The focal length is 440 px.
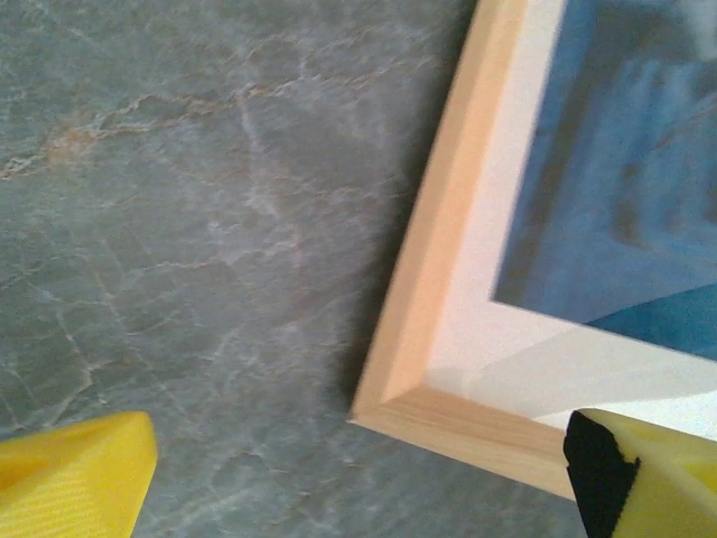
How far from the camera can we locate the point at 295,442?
0.188 m

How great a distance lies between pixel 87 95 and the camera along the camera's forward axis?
5.51 inches

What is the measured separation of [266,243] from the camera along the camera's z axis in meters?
0.179

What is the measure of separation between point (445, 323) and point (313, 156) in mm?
107

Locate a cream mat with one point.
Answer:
[527,336]

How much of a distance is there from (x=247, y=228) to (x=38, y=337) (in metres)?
0.077

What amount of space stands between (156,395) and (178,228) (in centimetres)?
6.0

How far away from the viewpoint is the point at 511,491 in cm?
28.8

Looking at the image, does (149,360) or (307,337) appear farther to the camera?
(307,337)

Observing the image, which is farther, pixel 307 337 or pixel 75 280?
pixel 307 337

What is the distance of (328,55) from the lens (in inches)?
7.71

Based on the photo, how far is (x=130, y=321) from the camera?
0.149 meters

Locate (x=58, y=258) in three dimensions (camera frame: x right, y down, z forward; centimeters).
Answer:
(-9.2, -0.4, 13.6)

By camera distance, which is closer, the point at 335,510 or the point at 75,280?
the point at 75,280

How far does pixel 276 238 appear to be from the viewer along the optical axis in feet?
0.596

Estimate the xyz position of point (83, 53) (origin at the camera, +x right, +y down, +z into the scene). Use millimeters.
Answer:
(-86, -69, 139)

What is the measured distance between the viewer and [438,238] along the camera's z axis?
21.3 cm

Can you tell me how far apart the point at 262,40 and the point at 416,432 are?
0.570 feet
